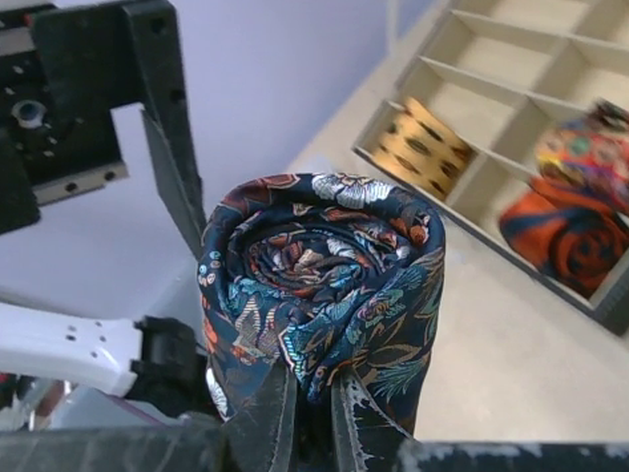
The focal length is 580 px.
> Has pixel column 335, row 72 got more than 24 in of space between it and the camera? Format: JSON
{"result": true}
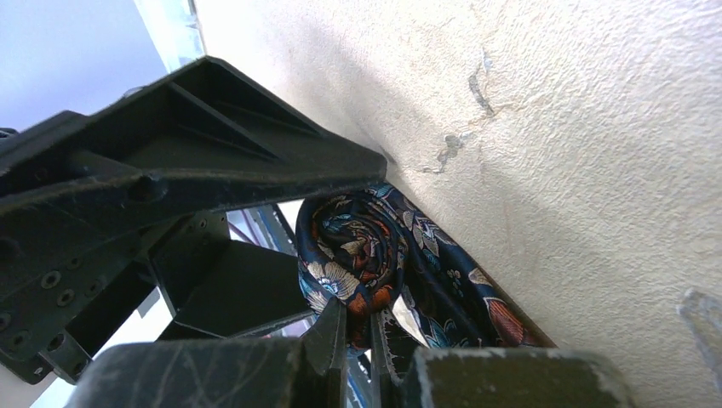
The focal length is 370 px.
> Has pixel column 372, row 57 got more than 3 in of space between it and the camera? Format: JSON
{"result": true}
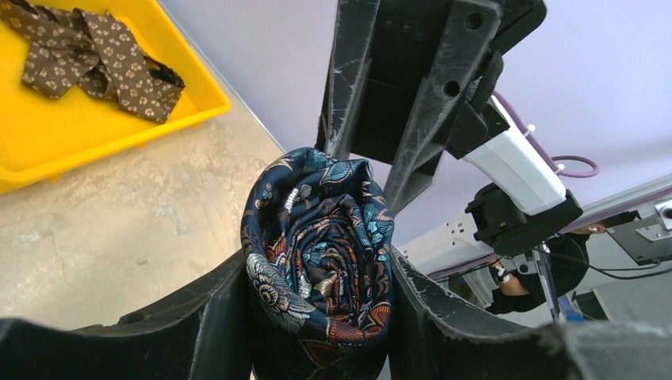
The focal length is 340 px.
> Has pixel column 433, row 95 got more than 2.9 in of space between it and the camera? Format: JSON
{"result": true}
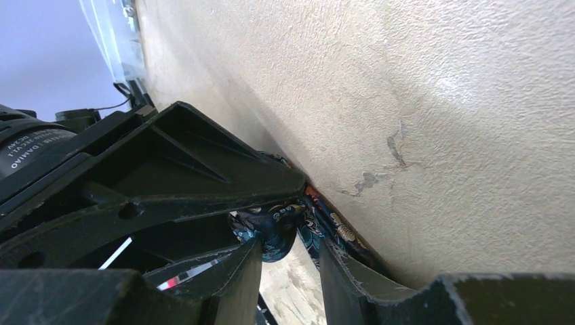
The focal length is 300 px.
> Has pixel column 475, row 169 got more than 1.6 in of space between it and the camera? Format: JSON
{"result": true}
